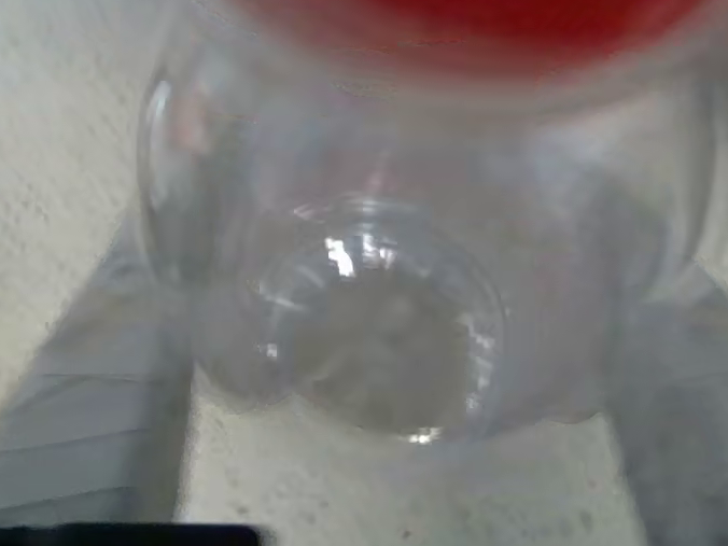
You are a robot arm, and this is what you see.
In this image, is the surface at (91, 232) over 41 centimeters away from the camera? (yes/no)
no
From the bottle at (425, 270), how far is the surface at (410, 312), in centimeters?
1.1 centimeters
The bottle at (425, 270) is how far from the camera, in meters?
0.176 meters
